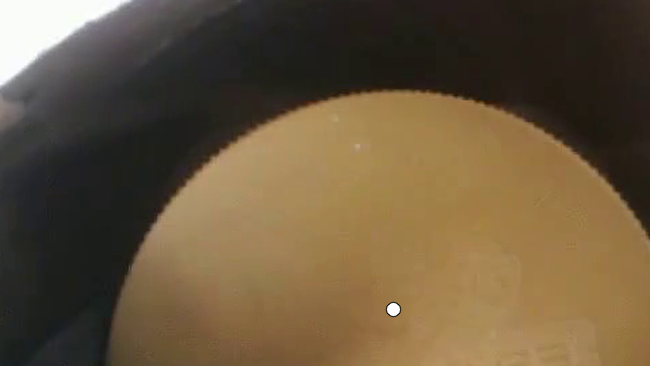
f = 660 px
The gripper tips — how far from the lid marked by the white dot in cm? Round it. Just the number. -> 2
